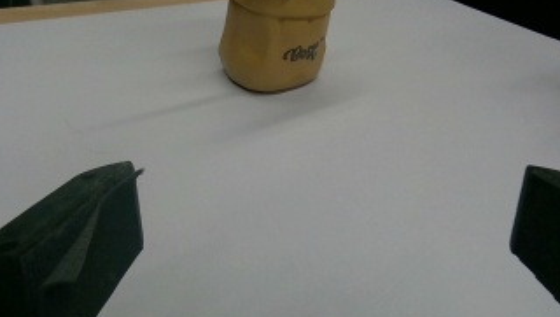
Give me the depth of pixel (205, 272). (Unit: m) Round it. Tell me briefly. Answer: About 0.17m from the camera.
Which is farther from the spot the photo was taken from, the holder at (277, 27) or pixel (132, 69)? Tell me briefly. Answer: I think pixel (132, 69).
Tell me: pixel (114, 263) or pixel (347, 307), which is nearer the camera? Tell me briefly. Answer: Pixel (114, 263), it seems.
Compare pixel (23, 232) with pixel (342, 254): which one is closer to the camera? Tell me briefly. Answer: The closer one is pixel (23, 232).
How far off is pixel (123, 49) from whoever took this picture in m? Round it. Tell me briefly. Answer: It's 0.32m away.
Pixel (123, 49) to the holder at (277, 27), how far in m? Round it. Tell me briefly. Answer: Roughly 0.14m.
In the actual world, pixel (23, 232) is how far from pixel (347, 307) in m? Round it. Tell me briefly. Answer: I'd say 0.14m.
